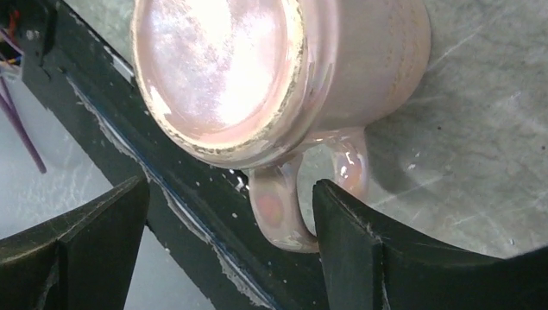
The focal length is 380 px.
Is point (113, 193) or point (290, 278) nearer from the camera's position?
point (113, 193)

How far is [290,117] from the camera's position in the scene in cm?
10.3

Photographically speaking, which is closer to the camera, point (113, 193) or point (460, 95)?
point (113, 193)

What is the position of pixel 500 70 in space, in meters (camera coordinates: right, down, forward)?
(0.102, -0.038, 0.174)

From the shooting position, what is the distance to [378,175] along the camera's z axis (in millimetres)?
216

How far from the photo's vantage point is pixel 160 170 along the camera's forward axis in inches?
12.57

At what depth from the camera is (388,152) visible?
21.0cm

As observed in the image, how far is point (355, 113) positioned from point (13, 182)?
56.1 cm

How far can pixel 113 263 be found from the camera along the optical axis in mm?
108

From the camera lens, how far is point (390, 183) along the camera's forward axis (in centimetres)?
21.4

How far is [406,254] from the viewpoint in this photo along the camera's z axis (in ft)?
0.244

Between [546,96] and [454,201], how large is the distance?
0.063 meters

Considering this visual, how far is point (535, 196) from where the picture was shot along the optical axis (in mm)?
178

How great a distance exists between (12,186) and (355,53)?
0.584 meters

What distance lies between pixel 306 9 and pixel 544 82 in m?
0.130

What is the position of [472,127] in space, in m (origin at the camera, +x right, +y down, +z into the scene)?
(0.094, -0.013, 0.185)

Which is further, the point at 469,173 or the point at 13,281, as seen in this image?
the point at 469,173

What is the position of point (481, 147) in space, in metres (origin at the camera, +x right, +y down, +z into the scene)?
(0.098, -0.004, 0.185)

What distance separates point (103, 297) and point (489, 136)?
0.575ft

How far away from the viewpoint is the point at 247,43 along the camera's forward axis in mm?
107

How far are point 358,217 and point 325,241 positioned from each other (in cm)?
2.8

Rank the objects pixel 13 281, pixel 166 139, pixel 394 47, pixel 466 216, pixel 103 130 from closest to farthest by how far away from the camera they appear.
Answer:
pixel 13 281, pixel 394 47, pixel 466 216, pixel 166 139, pixel 103 130

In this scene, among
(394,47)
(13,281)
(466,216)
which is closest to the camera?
(13,281)
